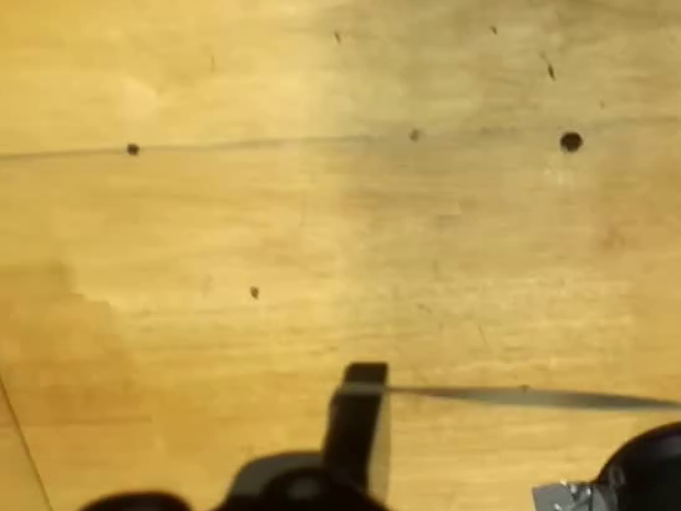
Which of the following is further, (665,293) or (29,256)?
(29,256)

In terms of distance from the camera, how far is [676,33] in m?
0.366

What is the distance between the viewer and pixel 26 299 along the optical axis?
1.567 ft

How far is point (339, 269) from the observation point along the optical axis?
0.442 metres

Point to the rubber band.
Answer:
(609,399)

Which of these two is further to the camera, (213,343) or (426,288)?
(213,343)

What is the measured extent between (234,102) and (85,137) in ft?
0.235

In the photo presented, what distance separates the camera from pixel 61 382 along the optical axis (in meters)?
0.499

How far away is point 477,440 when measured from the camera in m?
0.476

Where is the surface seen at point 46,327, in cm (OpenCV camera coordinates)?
(-14.6, 3.6, 48.4)

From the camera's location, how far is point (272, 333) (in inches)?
18.29

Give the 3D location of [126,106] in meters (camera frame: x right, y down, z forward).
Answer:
(-0.093, -0.066, 0.421)

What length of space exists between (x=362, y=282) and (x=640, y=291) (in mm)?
134

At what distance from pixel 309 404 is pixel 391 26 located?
20.2cm

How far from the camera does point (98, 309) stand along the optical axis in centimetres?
47.4

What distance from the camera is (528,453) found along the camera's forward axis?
0.476 m

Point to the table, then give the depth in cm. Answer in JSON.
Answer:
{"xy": [159, 227], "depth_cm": 44.7}

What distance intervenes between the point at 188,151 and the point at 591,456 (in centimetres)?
25.6

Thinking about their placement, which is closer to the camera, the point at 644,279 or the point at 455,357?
the point at 644,279
